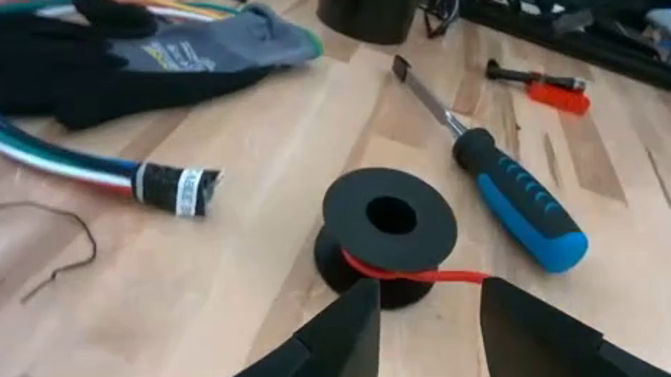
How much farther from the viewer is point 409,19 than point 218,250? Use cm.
27.1 cm.
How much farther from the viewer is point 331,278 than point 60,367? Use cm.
5.5 cm.
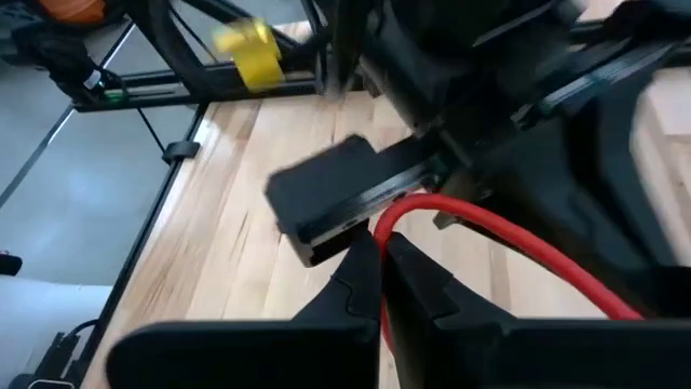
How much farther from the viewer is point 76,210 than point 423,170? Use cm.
157.2 cm.
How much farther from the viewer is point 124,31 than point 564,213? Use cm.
245.2 cm.
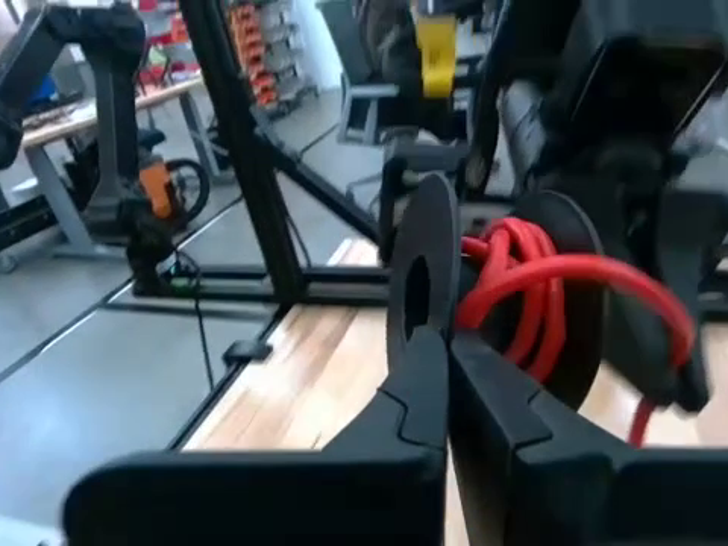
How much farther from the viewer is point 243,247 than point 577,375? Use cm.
275.0 cm.
